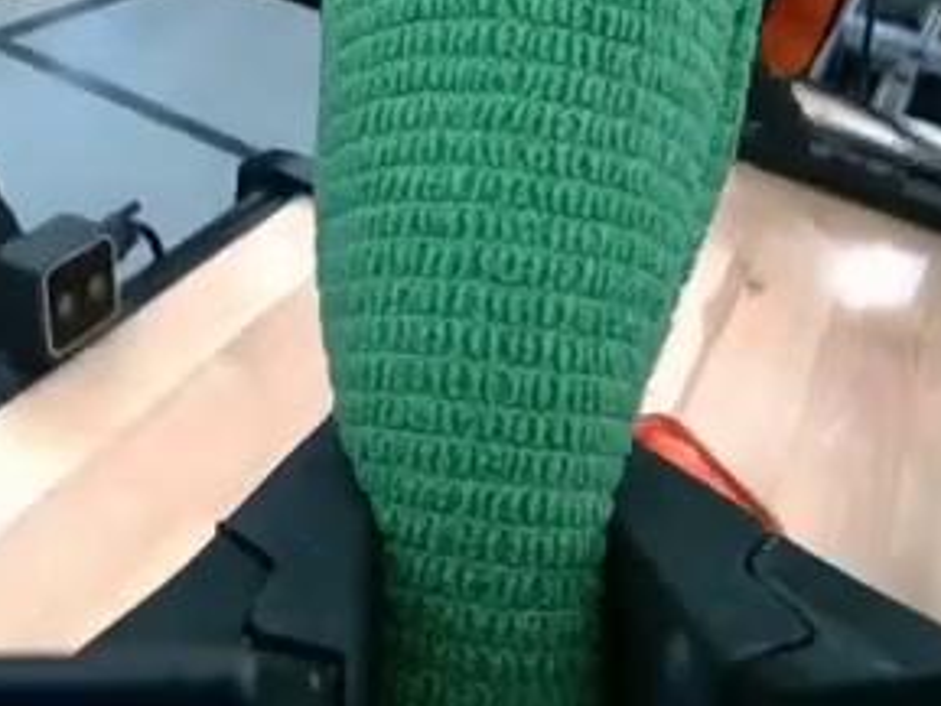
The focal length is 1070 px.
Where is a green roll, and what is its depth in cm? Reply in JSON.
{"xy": [532, 161], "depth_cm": 7.8}
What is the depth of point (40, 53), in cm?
266.4
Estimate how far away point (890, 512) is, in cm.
44.7
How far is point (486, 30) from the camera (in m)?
0.079
